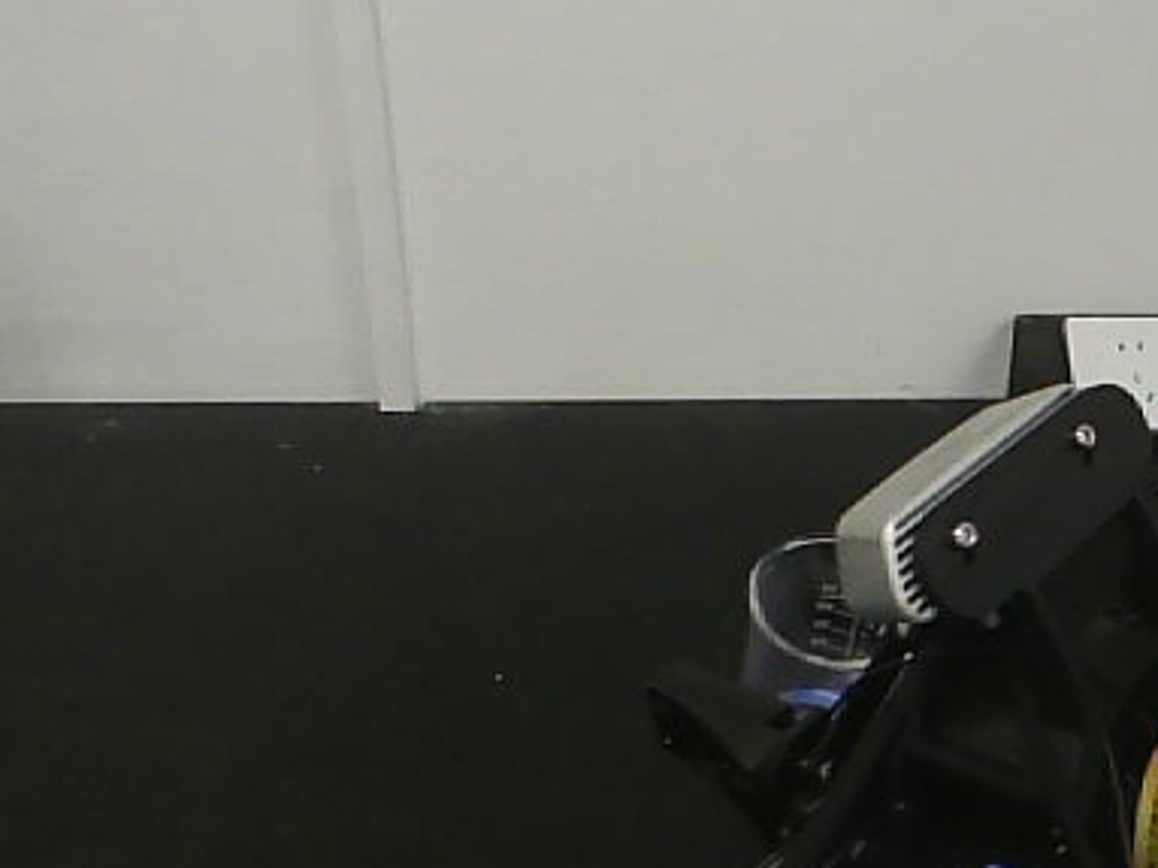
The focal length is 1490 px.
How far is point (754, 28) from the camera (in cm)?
95.7
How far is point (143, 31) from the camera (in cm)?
95.9
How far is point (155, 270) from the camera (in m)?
1.029
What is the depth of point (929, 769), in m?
0.366
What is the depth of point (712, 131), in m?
0.987
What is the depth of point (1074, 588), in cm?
33.9
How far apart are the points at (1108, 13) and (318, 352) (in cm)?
58.6
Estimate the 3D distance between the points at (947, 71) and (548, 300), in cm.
31.5
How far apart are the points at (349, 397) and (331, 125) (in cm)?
20.1
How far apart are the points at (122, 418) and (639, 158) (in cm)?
41.6
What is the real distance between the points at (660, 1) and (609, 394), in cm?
28.6
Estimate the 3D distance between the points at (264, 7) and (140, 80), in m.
0.101
